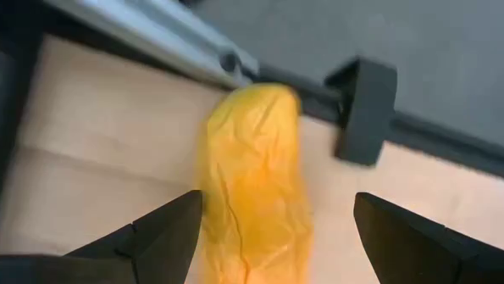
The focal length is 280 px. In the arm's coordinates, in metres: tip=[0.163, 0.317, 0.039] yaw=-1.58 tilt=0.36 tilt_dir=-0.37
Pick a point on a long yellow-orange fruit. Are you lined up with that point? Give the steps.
Long yellow-orange fruit: pixel (256, 195)
Spot straight below the gripper: (283, 201)
Gap right in the picture ≈ -0.011 m
Gap up in the picture ≈ 0.002 m
Picture right, in the arm's axes = (cos(yaw), sin(yaw)) = (cos(-1.58), sin(-1.58)) = (-0.009, -1.000)
Picture up, in the arm's axes = (-sin(yaw), cos(yaw)) = (1.000, -0.009)
Move = gap right × picture right + gap up × picture up = -0.011 × (-0.009, -1.000) + 0.002 × (1.000, -0.009) = (0.002, 0.011) m
New position = tip + move = (0.163, 0.317) + (0.002, 0.011) = (0.165, 0.328) m
Distance to move = √(0.002² + 0.011²) = 0.011 m
Lined up (within 0.02 m)? 0.011 < 0.02, so yes
